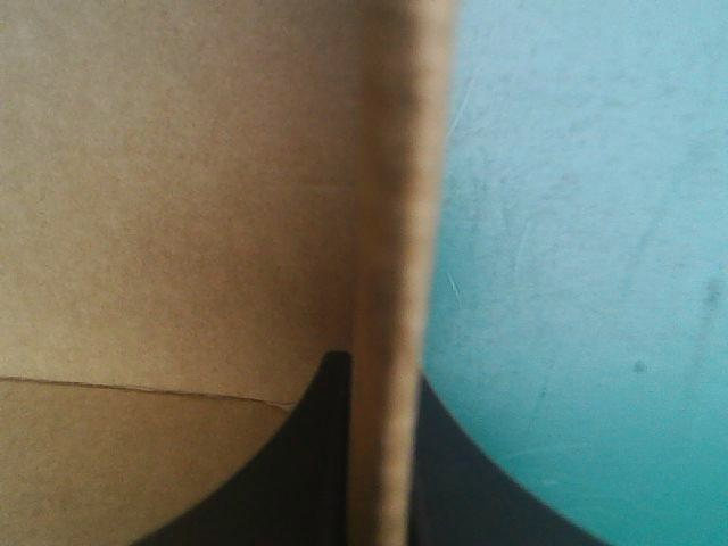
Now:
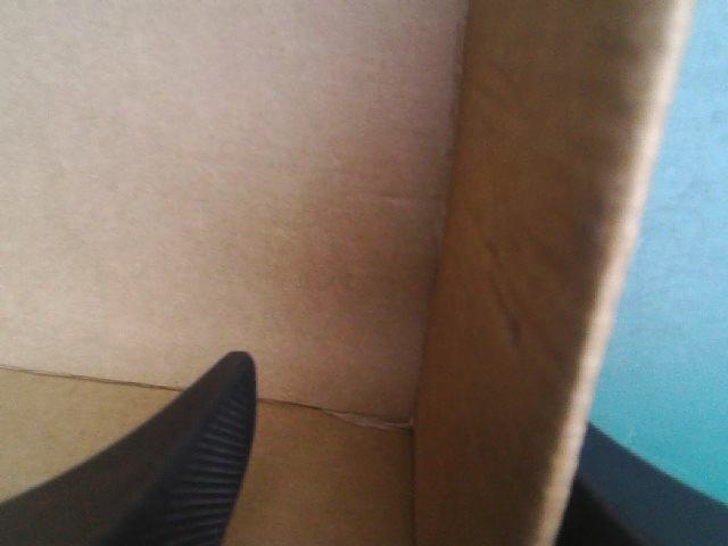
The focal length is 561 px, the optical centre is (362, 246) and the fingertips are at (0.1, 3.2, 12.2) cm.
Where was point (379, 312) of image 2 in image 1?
[314, 304]
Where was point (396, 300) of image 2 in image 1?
[330, 292]
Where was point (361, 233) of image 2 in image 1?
[285, 224]
